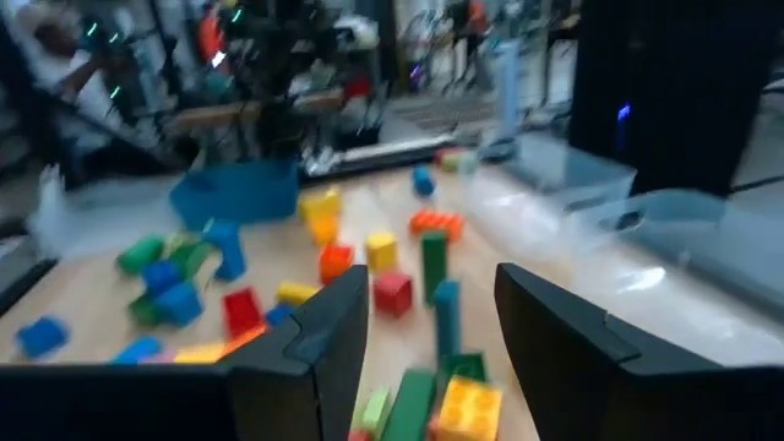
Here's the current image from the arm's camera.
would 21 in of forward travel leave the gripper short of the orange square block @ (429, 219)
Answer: No
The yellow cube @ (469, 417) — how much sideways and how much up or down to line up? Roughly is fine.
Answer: That's 1 in to the right and 5 in down.
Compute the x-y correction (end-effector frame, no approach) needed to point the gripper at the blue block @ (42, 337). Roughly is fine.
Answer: Shift it 14 in to the left and 7 in down.
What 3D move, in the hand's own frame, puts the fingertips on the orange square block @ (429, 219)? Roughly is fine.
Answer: Measured from the fingertips in the gripper's own frame, the orange square block @ (429, 219) lies 1 in to the right, 5 in down and 16 in forward.
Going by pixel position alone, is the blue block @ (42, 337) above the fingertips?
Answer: No.
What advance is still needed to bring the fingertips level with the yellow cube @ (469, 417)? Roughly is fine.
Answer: 3 in ahead.
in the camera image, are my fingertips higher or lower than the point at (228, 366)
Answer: The fingertips are higher in the camera image.
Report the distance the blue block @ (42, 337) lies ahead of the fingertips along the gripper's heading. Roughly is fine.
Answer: 9 in.
